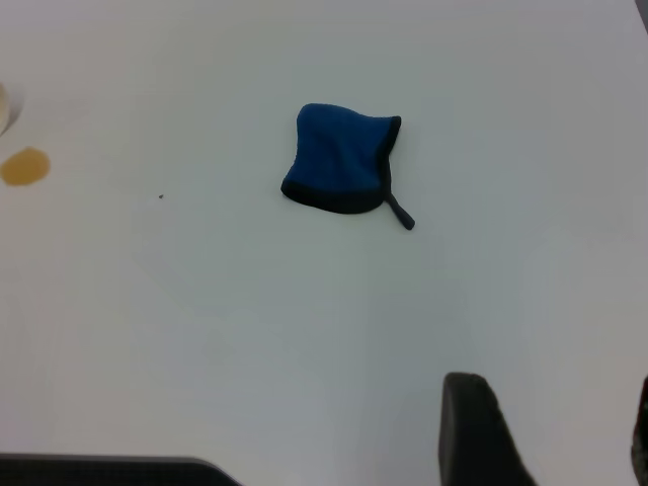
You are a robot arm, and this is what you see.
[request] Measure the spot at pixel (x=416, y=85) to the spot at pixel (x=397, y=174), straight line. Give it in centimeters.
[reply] They're about 12.7 cm apart.
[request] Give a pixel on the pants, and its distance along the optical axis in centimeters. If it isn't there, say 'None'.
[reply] None
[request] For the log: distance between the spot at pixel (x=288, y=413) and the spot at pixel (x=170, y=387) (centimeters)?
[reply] About 9.7 cm.
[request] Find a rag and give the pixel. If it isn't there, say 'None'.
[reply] (x=340, y=159)
